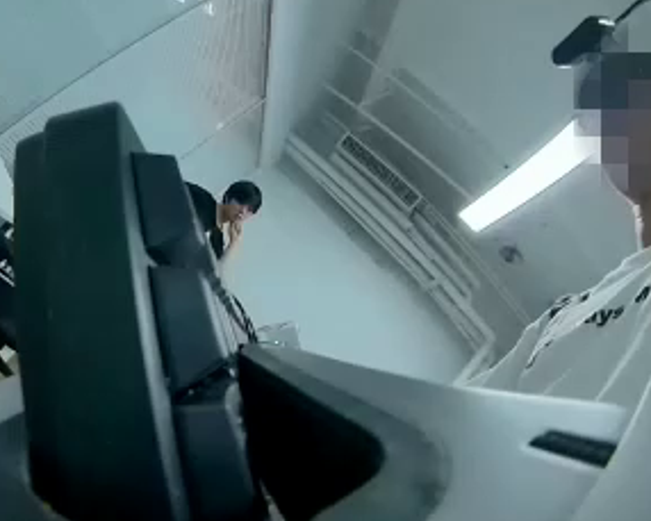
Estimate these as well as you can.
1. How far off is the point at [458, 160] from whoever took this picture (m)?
2.825
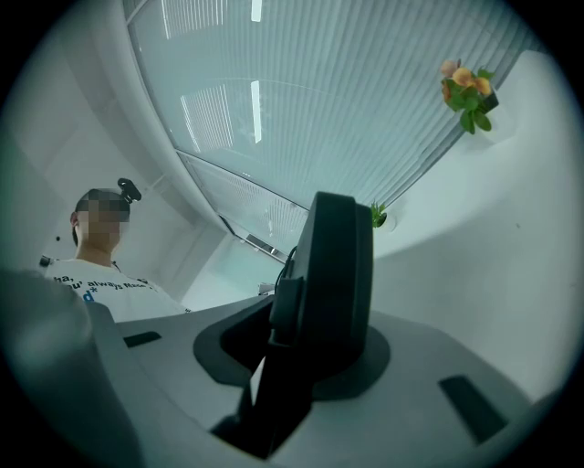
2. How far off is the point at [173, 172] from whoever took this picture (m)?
1.342
